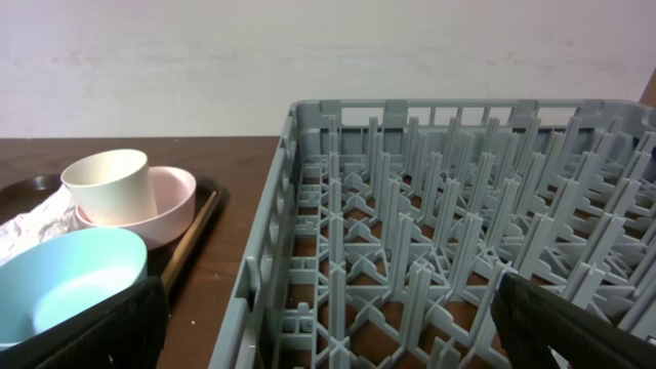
Prompt: If the cream-white cup is the target, is a rightward correction in the camera view the wrong move?
Response: Yes.

Prompt: Pulling the bowl @ (76, 270) to centre it in the picture: is the leading edge its left or right side?
Response: Right.

Prompt: If the camera panned right, would the bowl @ (76, 270)'s distance from the centre of the view grow?
Response: Yes.

Prompt: Judging by the camera image, is 'the gripper is not to the left of the cream-white cup' false or true?
Response: True.

